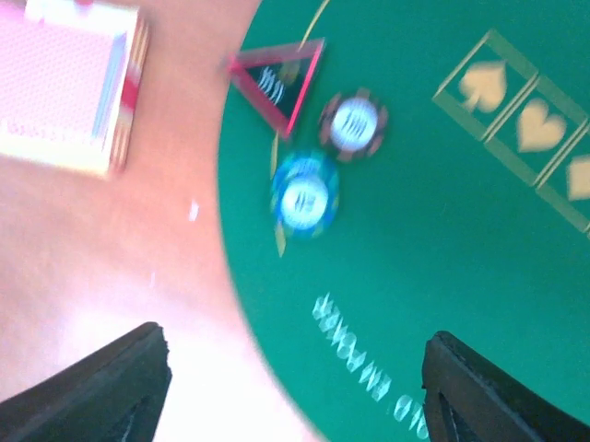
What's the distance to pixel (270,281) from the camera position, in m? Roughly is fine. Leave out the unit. 0.23
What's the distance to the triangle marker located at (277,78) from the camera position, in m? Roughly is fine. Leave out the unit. 0.22
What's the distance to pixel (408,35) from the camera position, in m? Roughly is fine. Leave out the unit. 0.24
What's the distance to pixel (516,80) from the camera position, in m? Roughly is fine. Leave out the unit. 0.24
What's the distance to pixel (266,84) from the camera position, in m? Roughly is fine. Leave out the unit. 0.22
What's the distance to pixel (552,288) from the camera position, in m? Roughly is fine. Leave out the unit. 0.23
